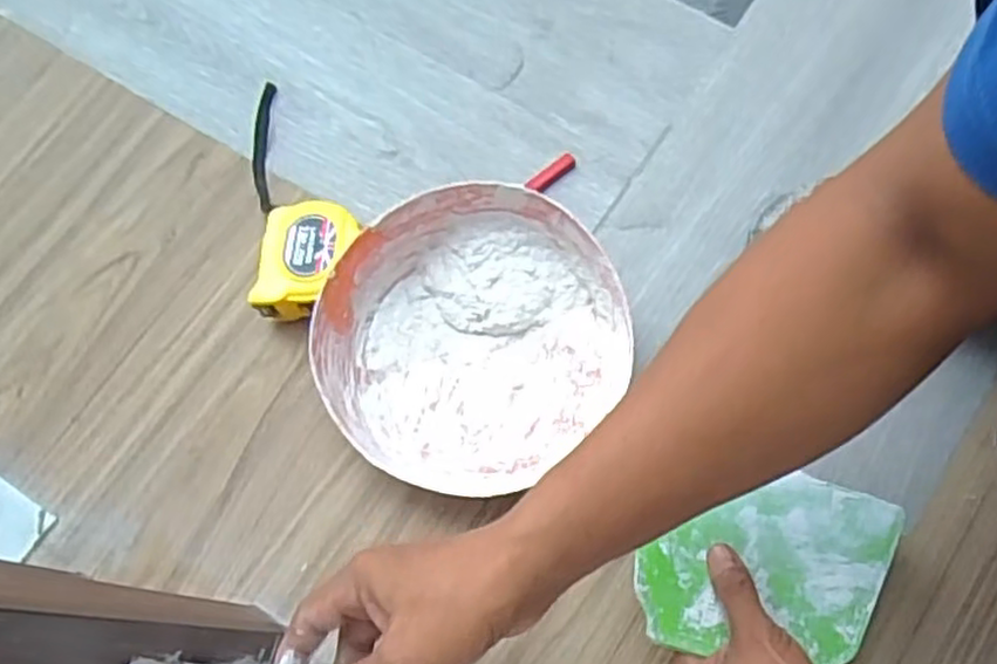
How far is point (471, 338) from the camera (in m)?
0.529
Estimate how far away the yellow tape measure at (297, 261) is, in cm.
59.1
